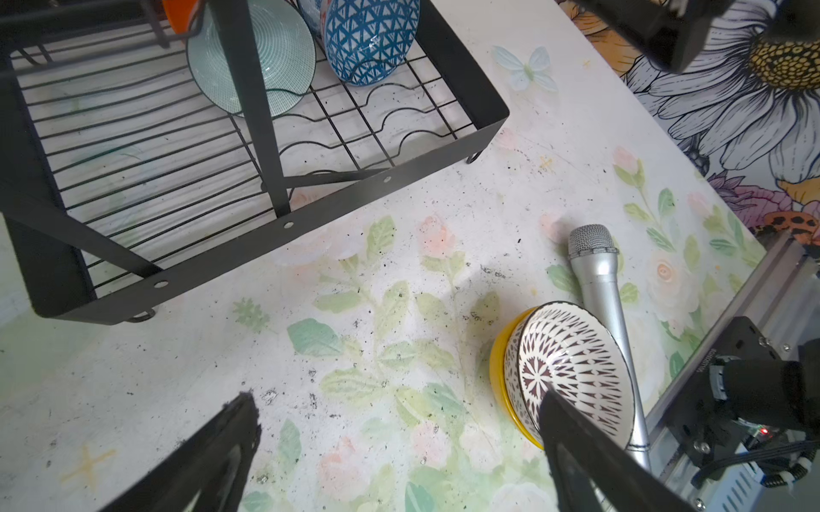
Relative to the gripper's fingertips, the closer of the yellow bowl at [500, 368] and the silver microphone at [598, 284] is the yellow bowl.
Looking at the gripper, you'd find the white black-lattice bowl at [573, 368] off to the right in this shot.
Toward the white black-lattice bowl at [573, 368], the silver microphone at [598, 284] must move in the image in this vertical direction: down.
